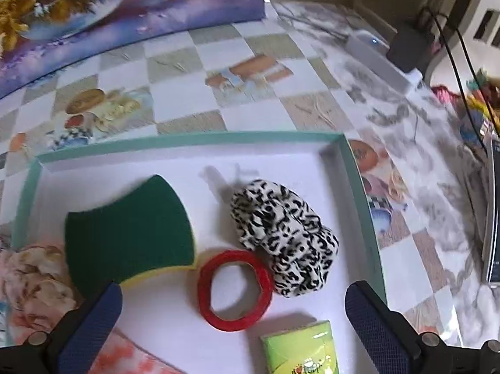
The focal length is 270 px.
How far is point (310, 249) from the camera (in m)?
0.177
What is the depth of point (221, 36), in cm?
31.8
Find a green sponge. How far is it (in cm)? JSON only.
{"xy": [139, 234], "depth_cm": 17.7}
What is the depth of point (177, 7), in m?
0.299
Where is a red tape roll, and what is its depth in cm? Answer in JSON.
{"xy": [232, 256], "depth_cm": 18.5}
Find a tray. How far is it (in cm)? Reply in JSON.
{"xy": [203, 165], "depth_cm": 23.3}
